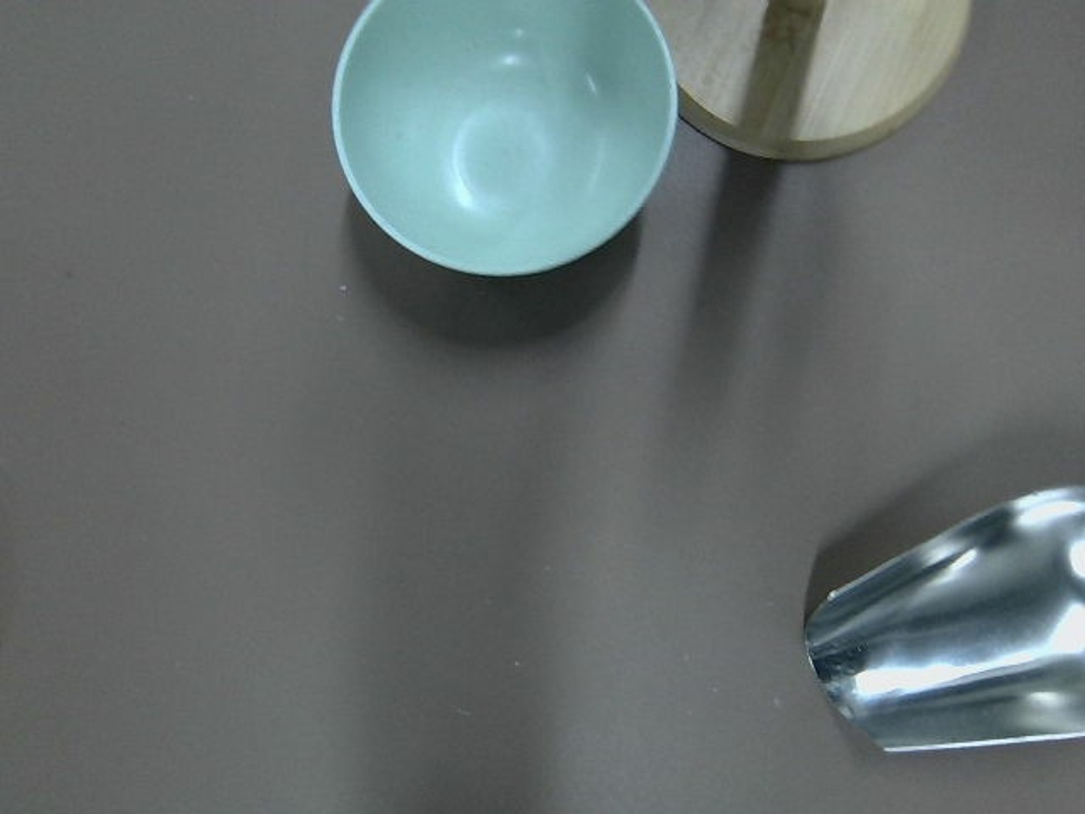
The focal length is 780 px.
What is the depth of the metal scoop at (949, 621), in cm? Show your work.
Real span ≈ 8.9 cm
Edge pixels: (942, 535), (960, 746)
Span in pixels = √((960 − 942)² + (746 − 535)²) = 212 px
Depth = focal length × real span / span in pixels = 780 × 8.9 / 212 = 32.7 cm
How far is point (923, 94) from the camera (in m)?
0.345
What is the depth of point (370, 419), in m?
0.358
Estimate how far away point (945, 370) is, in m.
0.345
